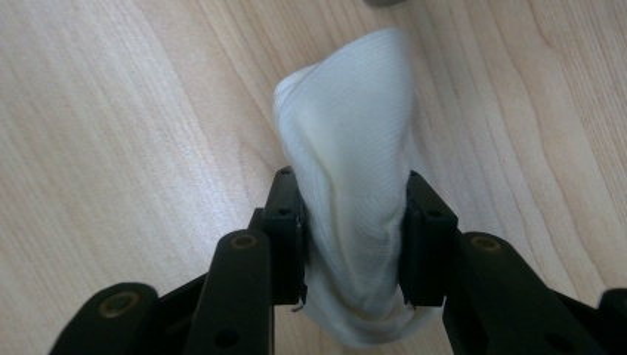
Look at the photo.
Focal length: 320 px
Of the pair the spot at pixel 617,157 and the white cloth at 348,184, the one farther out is the spot at pixel 617,157.
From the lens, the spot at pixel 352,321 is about four inches away.
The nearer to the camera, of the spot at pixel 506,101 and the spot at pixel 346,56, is the spot at pixel 346,56.
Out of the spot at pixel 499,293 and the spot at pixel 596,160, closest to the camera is the spot at pixel 499,293.
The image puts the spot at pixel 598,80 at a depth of five inches.
